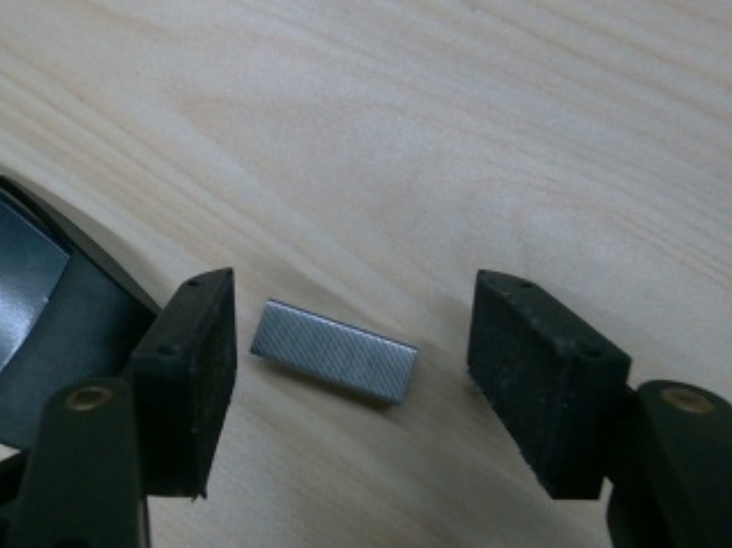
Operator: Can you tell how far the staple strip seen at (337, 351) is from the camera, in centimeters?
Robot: 10.6
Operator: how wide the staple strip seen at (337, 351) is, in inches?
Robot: 0.5
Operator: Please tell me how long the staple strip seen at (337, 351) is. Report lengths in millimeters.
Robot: 33
